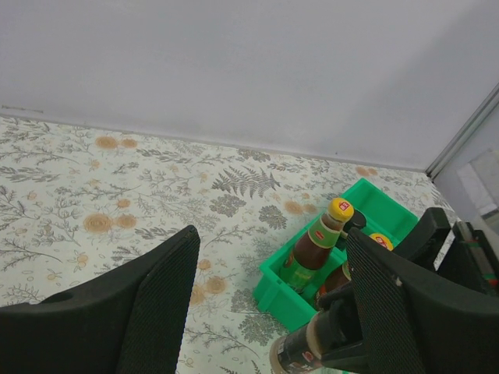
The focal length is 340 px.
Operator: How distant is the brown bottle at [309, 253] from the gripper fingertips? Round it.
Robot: Around 33 cm.
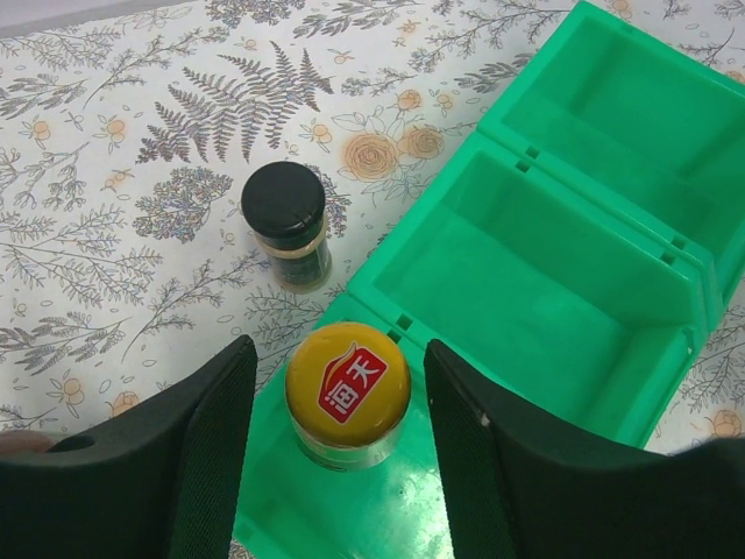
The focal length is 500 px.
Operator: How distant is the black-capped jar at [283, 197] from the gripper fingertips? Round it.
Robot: Around 11 cm.
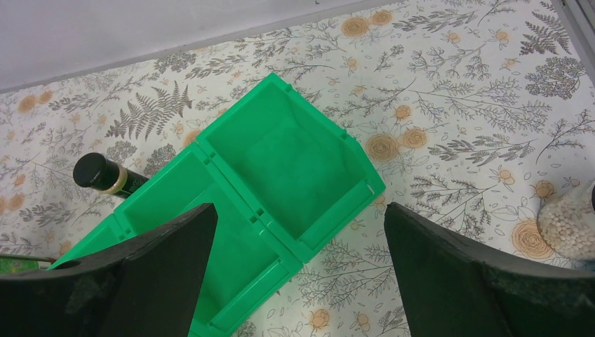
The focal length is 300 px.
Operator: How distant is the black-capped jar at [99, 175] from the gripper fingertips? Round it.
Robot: Around 28 cm.
